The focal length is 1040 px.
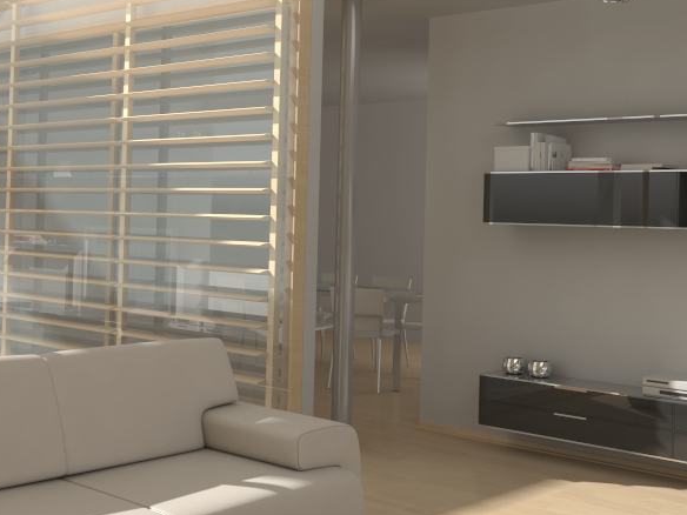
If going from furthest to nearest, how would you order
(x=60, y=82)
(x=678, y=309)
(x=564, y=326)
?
1. (x=564, y=326)
2. (x=678, y=309)
3. (x=60, y=82)

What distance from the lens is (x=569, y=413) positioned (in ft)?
19.3

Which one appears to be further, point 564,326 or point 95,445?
point 564,326

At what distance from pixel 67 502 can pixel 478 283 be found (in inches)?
147

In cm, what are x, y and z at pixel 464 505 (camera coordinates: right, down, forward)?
(58, 119, 510)

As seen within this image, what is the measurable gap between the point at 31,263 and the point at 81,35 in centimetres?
107

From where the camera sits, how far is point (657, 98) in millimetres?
5826

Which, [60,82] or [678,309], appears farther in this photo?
[678,309]

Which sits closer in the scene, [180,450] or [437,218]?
[180,450]

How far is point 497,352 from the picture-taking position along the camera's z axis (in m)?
6.54

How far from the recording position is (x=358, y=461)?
4.13 meters

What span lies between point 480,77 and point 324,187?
6.08 meters

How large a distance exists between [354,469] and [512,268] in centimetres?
265

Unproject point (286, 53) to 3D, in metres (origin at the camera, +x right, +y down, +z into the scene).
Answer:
(-0.32, -1.14, 5.76)

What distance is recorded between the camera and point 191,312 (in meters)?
5.32

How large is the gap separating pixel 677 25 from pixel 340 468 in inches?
129

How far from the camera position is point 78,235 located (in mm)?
4783

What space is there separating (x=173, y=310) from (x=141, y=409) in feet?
4.28

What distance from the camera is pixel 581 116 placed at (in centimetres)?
613

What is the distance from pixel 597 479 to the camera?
5695mm

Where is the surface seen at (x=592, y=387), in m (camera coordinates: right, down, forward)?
(1.38, 0.72, 5.86)

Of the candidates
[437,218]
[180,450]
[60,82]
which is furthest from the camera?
[437,218]

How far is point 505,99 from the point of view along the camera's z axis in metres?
6.47
